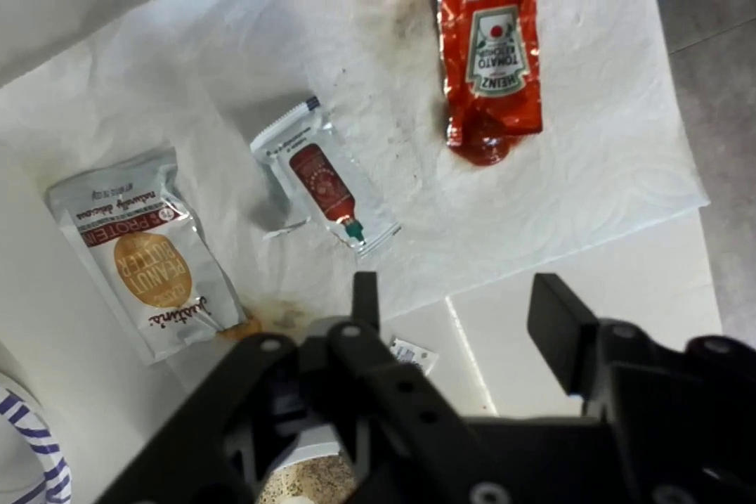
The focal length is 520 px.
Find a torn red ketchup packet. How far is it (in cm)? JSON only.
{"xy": [495, 62], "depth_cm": 21.6}
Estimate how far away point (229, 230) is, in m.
0.253
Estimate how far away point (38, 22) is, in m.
0.221
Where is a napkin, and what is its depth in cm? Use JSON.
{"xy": [580, 176], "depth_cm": 23.2}
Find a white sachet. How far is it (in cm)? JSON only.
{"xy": [334, 183], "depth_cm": 23.2}
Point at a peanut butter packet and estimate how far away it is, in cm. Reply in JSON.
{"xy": [152, 270], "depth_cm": 25.7}
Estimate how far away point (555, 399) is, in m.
0.286
